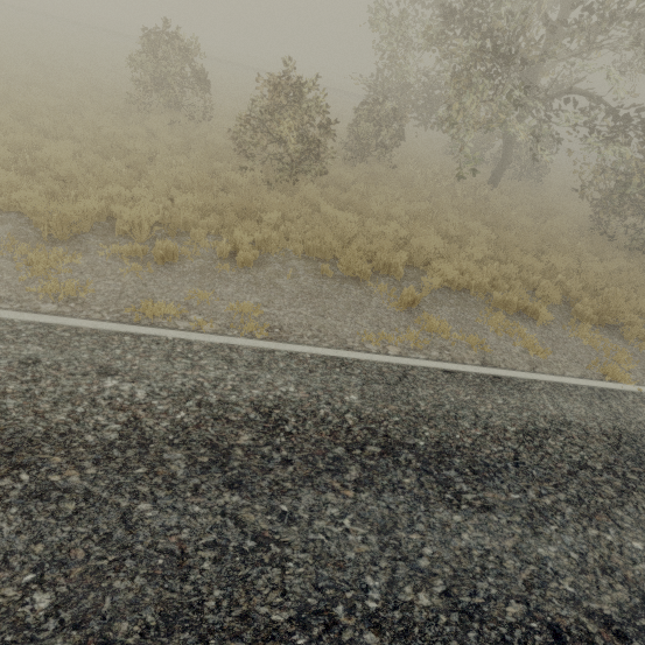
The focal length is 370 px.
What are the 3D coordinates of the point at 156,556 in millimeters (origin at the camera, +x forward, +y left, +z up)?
(2843, 1296, -1828)

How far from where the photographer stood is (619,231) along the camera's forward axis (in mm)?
16120

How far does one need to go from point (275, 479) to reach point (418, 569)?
146 centimetres

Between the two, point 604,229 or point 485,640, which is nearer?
point 485,640

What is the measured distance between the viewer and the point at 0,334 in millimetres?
4256

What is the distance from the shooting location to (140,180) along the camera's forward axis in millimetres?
9537

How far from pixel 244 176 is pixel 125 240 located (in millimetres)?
4335

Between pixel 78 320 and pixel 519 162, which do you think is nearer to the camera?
pixel 78 320

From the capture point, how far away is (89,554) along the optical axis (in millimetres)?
2739

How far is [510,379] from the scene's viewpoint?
19.9 feet

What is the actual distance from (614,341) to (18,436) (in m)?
10.5

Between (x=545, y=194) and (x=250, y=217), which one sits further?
(x=545, y=194)

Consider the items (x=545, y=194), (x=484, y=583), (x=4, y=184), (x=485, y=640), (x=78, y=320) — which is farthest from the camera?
(x=545, y=194)

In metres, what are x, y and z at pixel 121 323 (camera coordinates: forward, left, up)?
(4.96, 2.74, -0.02)

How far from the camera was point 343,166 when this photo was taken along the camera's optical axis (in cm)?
1490

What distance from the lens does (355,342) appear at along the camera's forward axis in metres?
6.11

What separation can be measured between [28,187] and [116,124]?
5682 mm

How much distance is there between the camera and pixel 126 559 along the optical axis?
2.78 metres

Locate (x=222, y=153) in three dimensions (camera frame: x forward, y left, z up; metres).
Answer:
(11.97, 3.27, 5.48)

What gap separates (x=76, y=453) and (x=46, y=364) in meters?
1.33

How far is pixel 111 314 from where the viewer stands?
5229 millimetres

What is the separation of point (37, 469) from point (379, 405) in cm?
363

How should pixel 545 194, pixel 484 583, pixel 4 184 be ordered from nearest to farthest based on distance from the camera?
pixel 484 583
pixel 4 184
pixel 545 194
